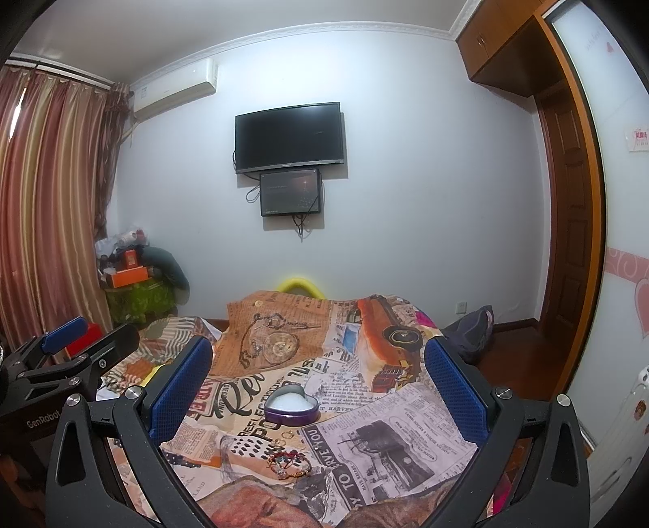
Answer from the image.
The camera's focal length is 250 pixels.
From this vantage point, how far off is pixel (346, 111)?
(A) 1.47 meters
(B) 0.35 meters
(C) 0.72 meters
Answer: A
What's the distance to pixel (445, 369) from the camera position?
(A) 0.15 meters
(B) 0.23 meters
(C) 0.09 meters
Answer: C
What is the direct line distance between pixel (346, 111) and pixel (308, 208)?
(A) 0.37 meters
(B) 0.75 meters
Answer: B
